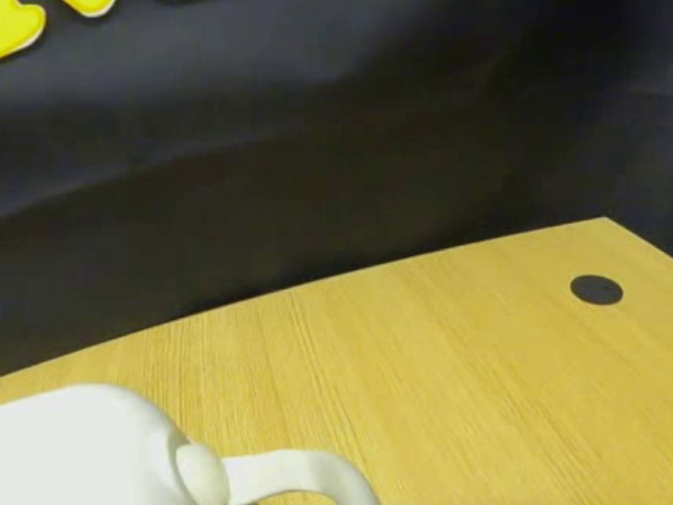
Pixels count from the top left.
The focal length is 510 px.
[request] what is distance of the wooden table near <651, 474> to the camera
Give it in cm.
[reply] 24.6 centimetres.
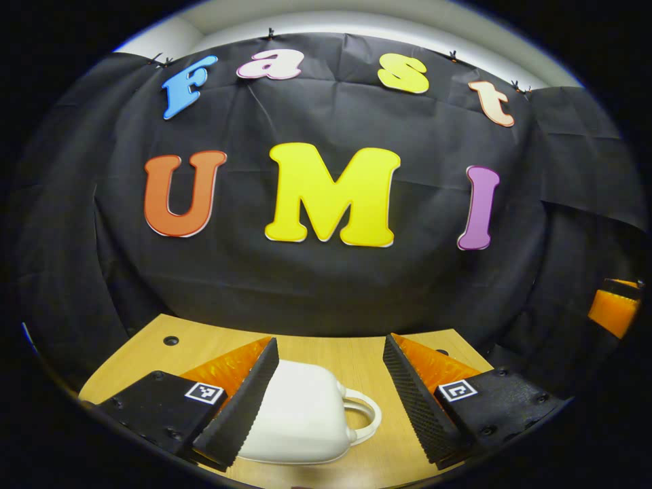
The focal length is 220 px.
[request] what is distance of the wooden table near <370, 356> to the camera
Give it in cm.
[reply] 52.6 centimetres.
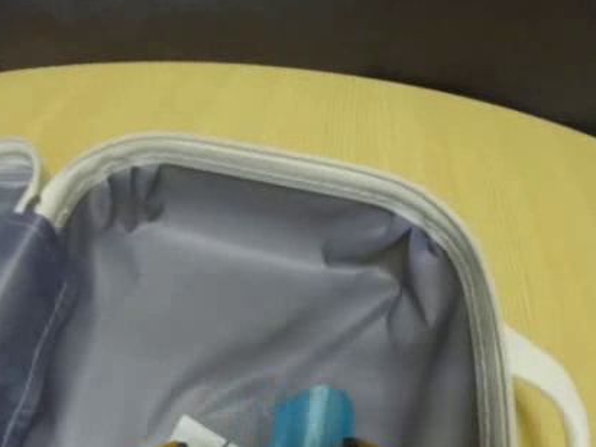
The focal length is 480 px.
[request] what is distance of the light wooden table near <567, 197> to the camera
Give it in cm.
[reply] 35.7 centimetres.
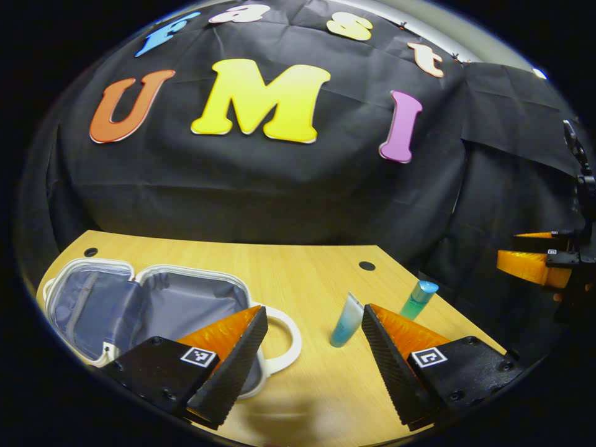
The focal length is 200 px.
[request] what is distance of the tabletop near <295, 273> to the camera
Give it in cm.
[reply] 47.2 centimetres.
